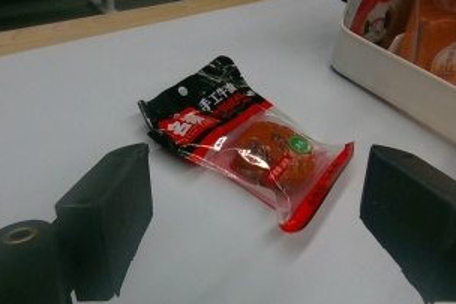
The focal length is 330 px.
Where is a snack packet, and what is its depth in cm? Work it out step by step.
Pixel: (249, 140)
Edge pixels: (172, 87), (327, 193)
Span in pixels = √((327 - 172)² + (193 - 87)²) = 188 px
True span ≈ 14.9 cm
Depth = focal length × true span / span in pixels = 330 × 14.9 / 188 = 26.2 cm
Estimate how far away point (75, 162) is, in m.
0.220
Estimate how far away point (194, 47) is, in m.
0.349
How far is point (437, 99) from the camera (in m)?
0.308
